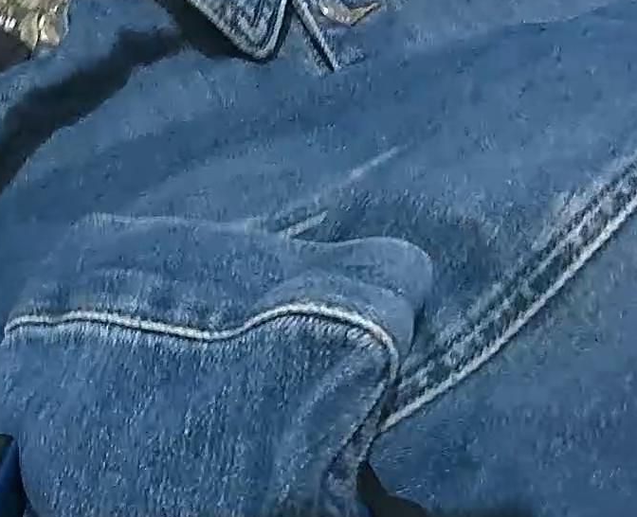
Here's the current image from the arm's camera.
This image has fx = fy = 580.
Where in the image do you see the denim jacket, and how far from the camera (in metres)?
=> (x=501, y=183), 0.151 m
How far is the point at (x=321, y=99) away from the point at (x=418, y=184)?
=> 0.057 m
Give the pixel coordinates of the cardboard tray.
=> This image doesn't seem to have a cardboard tray in it.
